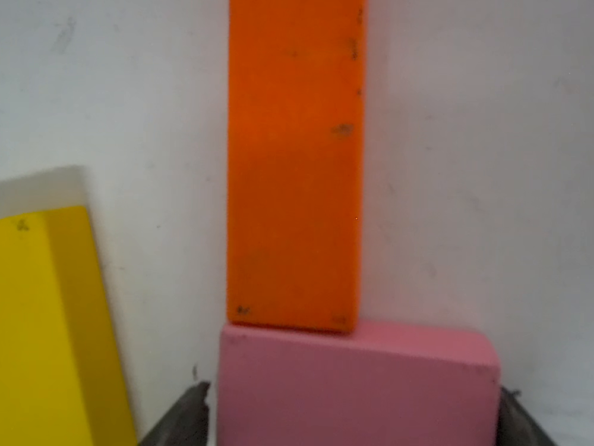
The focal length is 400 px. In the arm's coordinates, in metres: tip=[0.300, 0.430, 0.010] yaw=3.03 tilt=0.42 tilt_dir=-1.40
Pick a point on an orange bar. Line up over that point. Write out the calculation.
Orange bar: at (293, 99)
Spot straight below the gripper: (353, 414)
Gap right in the image ≈ -0.012 m
Gap up in the image ≈ 0.067 m
Image right, in the arm's axes = (cos(yaw), sin(yaw)) = (cos(3.03), sin(3.03)) = (-0.994, 0.111)
Image up, in the arm's axes = (-sin(yaw), cos(yaw)) = (-0.111, -0.994)
Move = gap right × image right + gap up × image up = -0.012 × (-0.994, 0.111) + 0.067 × (-0.111, -0.994) = (0.004, -0.068) m
Target = tip + move = (0.300, 0.430) + (0.004, -0.068) = (0.304, 0.362) m
Distance to move = √(0.004² + (-0.068)²) = 0.068 m
Lined up before moving (within 0.02 m)? 0.068 ≥ 0.02, so no
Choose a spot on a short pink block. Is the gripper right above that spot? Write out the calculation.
Short pink block: at (355, 408)
Spot straight below the gripper: (353, 414)
Gap right in the image ≈ 0.001 m
Gap up in the image ≈ 0.009 m
Image right, in the arm's axes = (cos(yaw), sin(yaw)) = (cos(3.03), sin(3.03)) = (-0.994, 0.111)
Image up, in the arm's axes = (-sin(yaw), cos(yaw)) = (-0.111, -0.994)
Move = gap right × image right + gap up × image up = 0.001 × (-0.994, 0.111) + 0.009 × (-0.111, -0.994) = (-0.002, -0.009) m
Target = tip + move = (0.300, 0.430) + (-0.002, -0.009) = (0.298, 0.421) m
Distance to move = √((-0.002)² + (-0.009)²) = 0.009 m
Lined up (within 0.02 m)? 0.009 < 0.02, so yes
